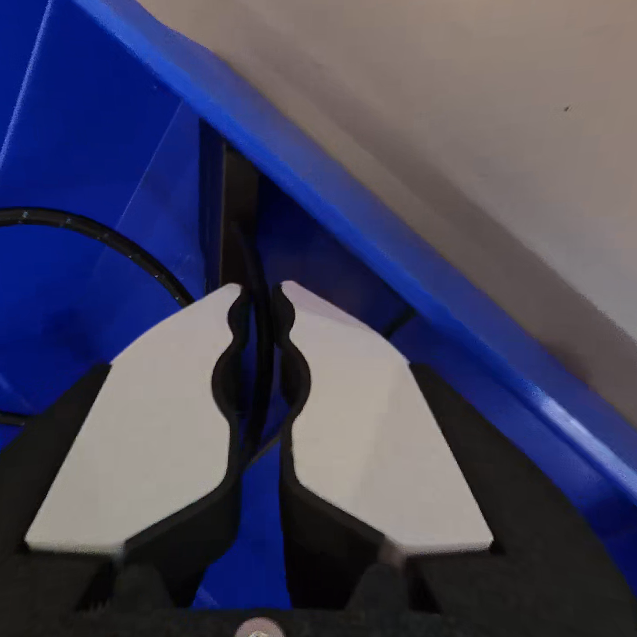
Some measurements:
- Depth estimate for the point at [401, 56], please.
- It's roughly 17.8 cm from the lens.
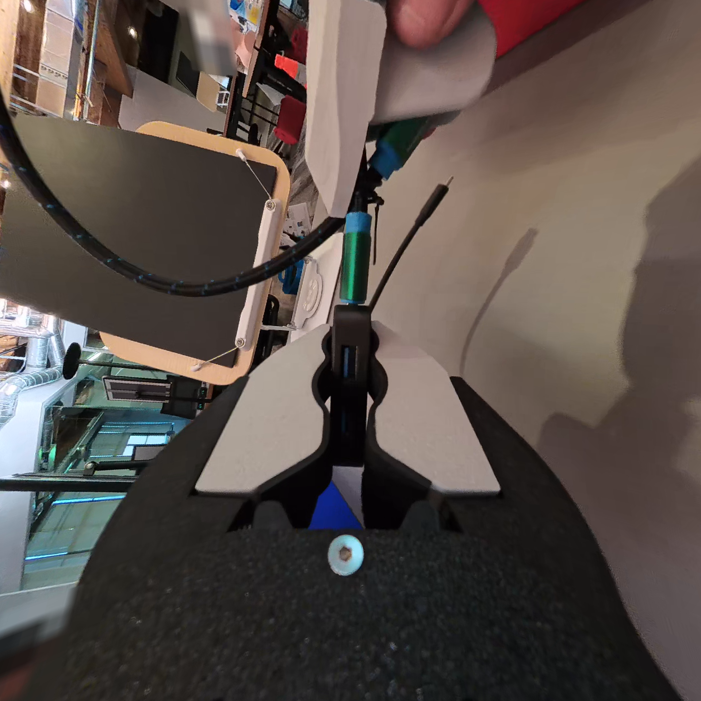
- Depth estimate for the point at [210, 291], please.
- It's roughly 12.2 cm from the lens.
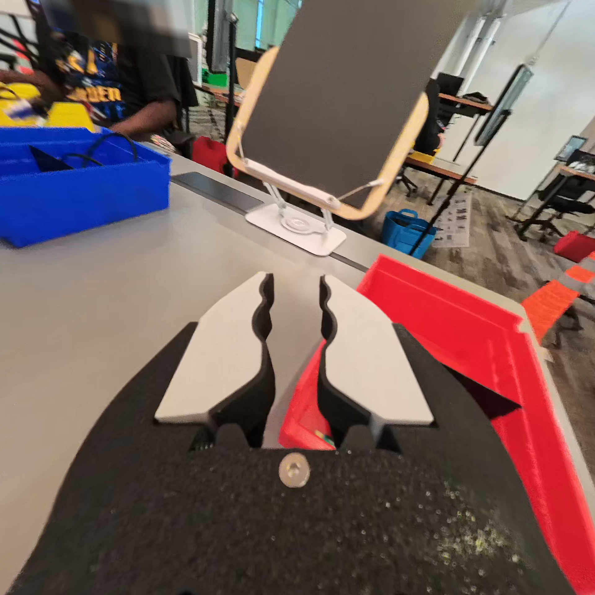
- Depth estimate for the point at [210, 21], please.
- It's roughly 78.9 cm from the lens.
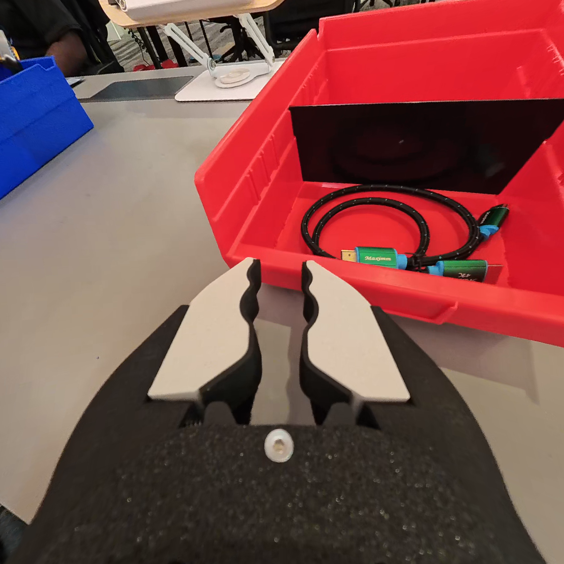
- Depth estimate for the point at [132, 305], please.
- It's roughly 21.8 cm from the lens.
